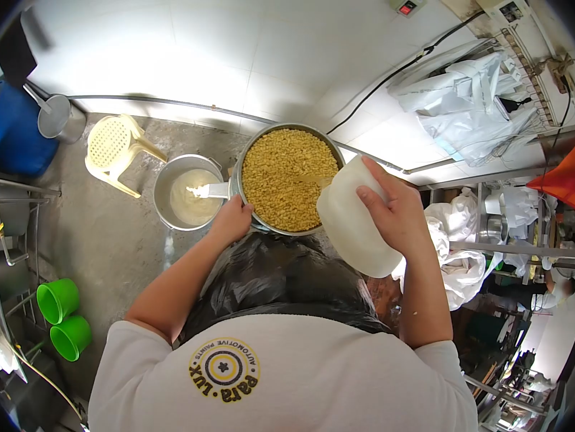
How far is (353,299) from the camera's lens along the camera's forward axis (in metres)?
0.313

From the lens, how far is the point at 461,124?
0.561 m

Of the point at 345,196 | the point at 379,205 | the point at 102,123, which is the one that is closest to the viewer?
the point at 379,205

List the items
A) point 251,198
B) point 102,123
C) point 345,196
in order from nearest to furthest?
1. point 345,196
2. point 251,198
3. point 102,123

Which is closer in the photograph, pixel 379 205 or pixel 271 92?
pixel 379 205

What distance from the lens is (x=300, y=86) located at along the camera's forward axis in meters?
0.759

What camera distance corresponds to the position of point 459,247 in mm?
1261

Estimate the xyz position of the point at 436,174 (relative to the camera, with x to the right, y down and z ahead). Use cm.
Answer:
(103.2, -29.3, 126.2)

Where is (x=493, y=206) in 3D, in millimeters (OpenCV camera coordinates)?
(1373, -71, 993)

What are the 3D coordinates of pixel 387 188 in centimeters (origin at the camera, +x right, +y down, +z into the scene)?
(14.0, -3.9, 28.5)

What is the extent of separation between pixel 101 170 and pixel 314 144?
0.988m

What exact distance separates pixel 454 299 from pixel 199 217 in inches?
71.20

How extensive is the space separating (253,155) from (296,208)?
6.85 inches

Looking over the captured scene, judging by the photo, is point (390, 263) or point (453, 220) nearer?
point (390, 263)

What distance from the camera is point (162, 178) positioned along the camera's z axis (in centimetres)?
100.1

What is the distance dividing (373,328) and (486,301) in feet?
10.950

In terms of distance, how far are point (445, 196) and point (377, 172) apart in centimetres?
155.3

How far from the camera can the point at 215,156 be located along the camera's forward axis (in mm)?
1405

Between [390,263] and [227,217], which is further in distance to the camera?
[227,217]

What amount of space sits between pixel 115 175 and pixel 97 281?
969 millimetres

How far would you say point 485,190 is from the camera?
3.194ft

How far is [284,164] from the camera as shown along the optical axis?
57.5 cm

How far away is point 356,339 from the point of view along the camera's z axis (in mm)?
228
